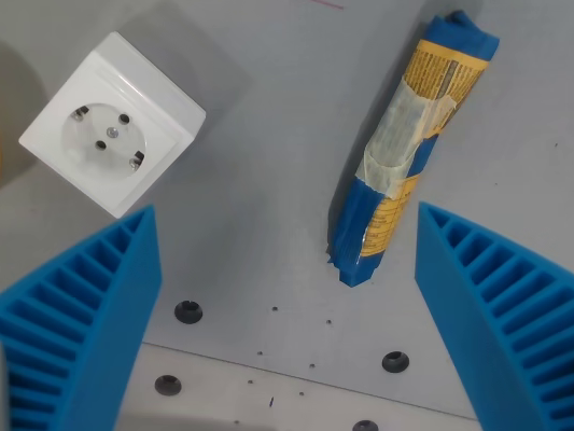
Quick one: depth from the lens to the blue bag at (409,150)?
13.0 inches
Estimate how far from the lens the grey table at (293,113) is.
14.0 inches
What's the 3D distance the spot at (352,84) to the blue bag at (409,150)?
2.0 inches
